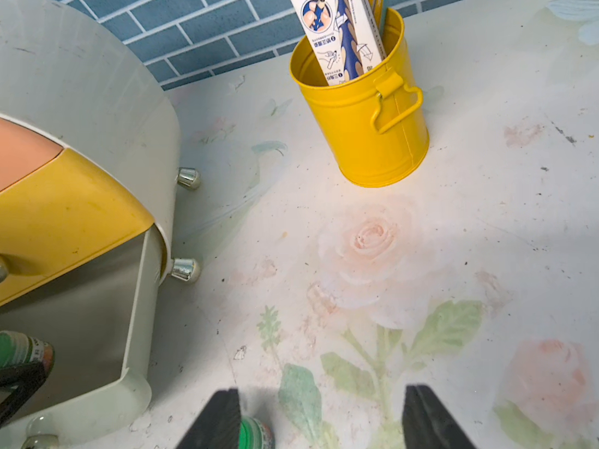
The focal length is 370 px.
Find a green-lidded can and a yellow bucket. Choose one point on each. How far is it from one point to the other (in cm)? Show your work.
Green-lidded can: pixel (257, 435), depth: about 24.4 cm
Yellow bucket: pixel (366, 113), depth: about 28.4 cm
Difference in the image plane: about 22.2 cm
Depth difference = 28.4 - 24.4 = 4.0 cm
Straight-line distance = sqrt(difference in the image plane^2 + depth difference^2) = sqrt(22.2^2 + 4.0^2) = 22.6 cm
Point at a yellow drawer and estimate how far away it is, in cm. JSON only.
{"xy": [64, 215], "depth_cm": 26.8}
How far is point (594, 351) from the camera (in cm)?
21.8
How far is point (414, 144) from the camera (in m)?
0.327
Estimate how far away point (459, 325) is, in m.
0.256
